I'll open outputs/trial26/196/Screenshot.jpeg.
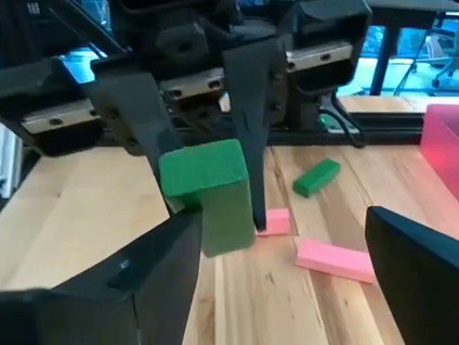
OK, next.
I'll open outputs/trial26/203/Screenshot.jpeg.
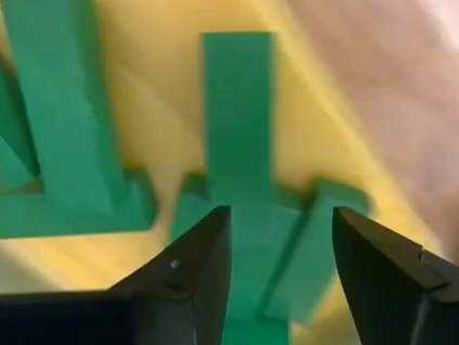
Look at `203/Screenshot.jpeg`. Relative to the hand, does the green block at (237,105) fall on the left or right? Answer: It's left for the green block at (237,105).
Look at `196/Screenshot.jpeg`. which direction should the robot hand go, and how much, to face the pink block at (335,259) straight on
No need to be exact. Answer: Translate 6cm right and 15cm down.
